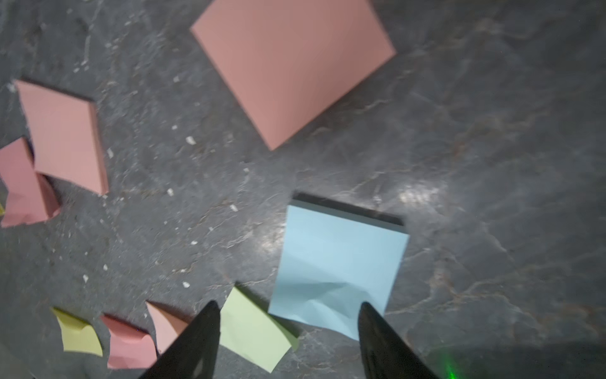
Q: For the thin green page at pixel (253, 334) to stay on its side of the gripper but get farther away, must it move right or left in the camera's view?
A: left
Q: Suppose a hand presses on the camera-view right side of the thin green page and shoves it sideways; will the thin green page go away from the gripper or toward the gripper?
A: away from the gripper
